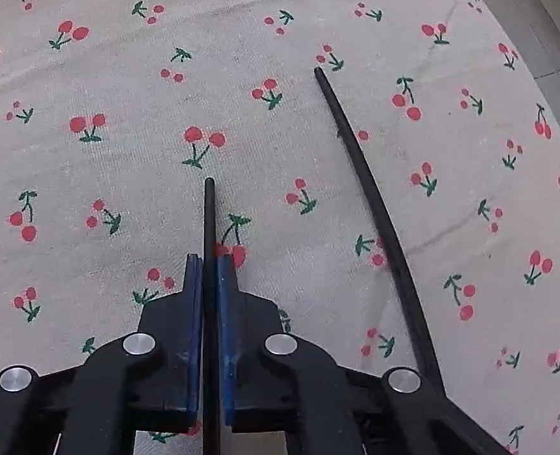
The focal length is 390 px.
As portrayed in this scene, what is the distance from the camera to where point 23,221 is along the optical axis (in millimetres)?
119

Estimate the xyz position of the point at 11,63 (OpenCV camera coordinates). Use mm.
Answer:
(-110, -66, 125)

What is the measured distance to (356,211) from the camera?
0.13 metres

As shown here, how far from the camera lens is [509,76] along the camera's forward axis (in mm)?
152

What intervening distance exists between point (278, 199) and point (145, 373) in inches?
2.95

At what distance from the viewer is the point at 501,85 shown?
0.15 metres

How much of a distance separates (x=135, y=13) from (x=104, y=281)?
0.347 ft

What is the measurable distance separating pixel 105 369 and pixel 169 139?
0.280 ft

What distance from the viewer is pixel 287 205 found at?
0.431ft

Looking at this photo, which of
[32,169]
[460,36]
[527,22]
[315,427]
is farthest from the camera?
[527,22]

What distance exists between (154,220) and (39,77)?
0.254 ft

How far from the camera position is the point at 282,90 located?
137mm

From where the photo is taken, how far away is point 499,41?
0.15 meters

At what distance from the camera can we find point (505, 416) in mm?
130

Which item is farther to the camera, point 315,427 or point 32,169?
point 32,169

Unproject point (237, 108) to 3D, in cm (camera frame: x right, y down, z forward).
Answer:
(-1.4, -4.2, 13.4)

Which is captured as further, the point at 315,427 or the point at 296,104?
the point at 296,104

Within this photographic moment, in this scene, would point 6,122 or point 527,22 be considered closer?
point 6,122

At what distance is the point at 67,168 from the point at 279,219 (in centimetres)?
7.7

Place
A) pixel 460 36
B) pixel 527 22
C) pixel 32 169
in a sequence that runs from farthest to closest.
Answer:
pixel 527 22
pixel 460 36
pixel 32 169

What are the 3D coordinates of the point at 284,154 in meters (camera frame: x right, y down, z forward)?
(0.002, -0.025, 0.134)

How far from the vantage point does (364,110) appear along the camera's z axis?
0.14m

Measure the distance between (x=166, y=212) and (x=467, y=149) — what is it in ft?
0.38
